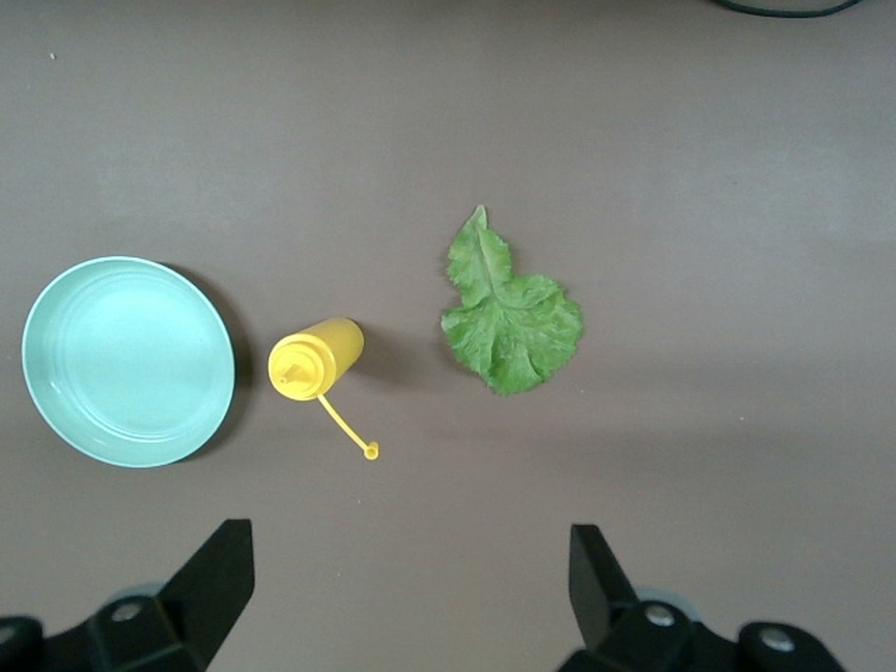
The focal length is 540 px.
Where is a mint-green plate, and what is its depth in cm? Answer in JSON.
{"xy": [126, 346], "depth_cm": 51.2}
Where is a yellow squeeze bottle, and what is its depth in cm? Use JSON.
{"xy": [310, 360], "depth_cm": 36.5}
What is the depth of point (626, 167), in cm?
48.4
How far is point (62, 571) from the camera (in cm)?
55.7
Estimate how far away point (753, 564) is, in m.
0.540
